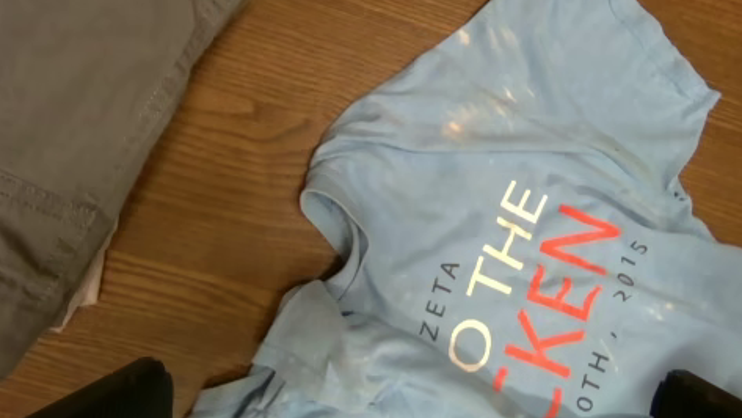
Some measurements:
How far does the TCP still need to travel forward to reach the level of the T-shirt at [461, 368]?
21.8 cm

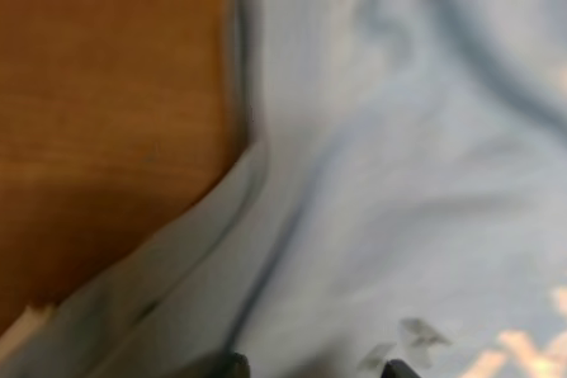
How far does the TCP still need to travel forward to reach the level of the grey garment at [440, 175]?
6.4 cm

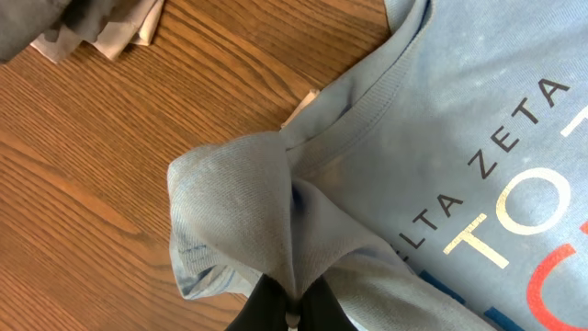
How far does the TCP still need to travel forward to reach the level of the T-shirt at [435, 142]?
8.6 cm

